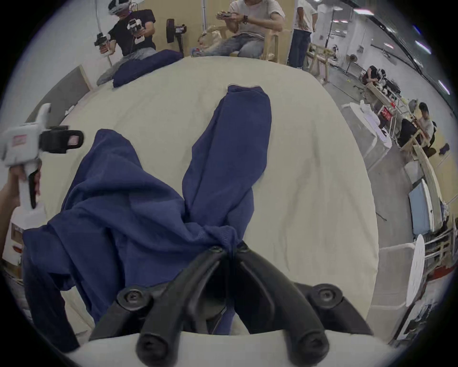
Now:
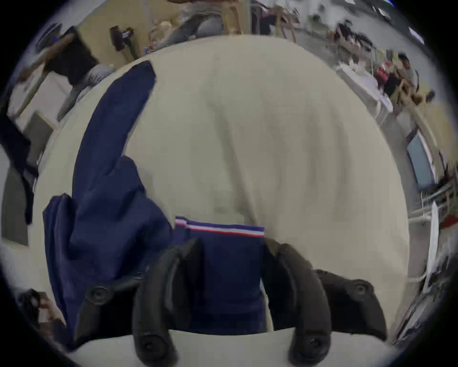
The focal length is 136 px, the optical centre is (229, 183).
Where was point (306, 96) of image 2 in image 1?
[295, 117]
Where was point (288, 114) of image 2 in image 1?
[278, 124]
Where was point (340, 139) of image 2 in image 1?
[307, 141]
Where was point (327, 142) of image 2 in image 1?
[297, 140]
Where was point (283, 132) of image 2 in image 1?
[272, 130]
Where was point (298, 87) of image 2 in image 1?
[292, 112]
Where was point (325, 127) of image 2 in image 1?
[299, 134]
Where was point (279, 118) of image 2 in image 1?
[272, 124]
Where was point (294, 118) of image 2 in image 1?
[281, 126]
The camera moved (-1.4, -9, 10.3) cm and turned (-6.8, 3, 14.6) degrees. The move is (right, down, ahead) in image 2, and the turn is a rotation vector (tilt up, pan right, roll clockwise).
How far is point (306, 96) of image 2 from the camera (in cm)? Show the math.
Same point in image 1: (295, 117)
Lens distortion: too large to triangulate
Estimated depth ≈ 13.5 cm
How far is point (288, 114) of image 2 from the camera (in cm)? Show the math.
Same point in image 1: (278, 124)
Lens distortion: too large to triangulate
Estimated depth ≈ 12.3 cm
